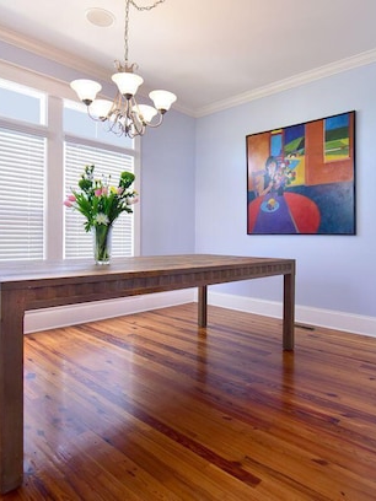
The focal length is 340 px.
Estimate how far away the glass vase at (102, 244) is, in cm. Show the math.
Edges: (102, 225), (102, 264)
Actual size ≈ 22.7 cm
Size in the image = 264 − 225 = 39 px
Depth = focal length × actual size ÷ size in the image = 340 × 22.7 ÷ 39 = 197.9 cm
